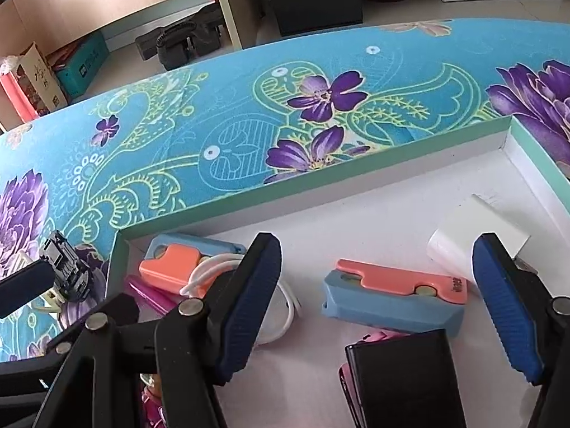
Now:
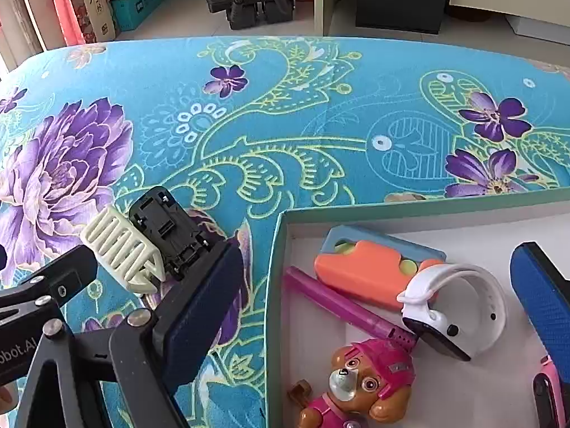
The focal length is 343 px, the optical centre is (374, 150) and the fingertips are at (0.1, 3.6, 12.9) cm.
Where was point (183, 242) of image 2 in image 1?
[69, 269]
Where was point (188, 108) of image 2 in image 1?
[80, 162]
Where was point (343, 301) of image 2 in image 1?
[159, 299]
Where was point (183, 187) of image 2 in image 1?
[77, 227]
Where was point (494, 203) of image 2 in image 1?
[295, 185]
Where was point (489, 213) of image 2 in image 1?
[296, 197]
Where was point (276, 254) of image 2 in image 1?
[114, 267]
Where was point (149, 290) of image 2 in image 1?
[58, 312]
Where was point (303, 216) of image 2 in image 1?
[133, 232]
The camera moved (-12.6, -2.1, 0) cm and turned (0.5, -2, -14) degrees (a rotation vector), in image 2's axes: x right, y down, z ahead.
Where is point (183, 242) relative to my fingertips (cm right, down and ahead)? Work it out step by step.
In image 1: (69, 269)
Lens distortion: too large to triangulate
Depth by eye ~ 17.8 cm
Right of the camera ~ -11.4 cm
Down from the camera ~ 5.5 cm
Offset = (right, down, depth) - fingertips = (-11.4, 5.5, 17.8) - (0.1, 3.6, 12.9) = (-11.5, 1.9, 4.9) cm
Between the fingers? no
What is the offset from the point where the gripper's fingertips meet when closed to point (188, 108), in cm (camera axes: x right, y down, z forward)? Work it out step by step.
In image 1: (80, 162)
Lens distortion: too large to triangulate
Depth by eye ~ 27.1 cm
Right of the camera ~ -16.5 cm
Down from the camera ~ -3.7 cm
Offset = (right, down, depth) - fingertips = (-16.5, -3.7, 27.1) - (0.1, 3.6, 12.9) = (-16.6, -7.3, 14.2) cm
Between the fingers? no
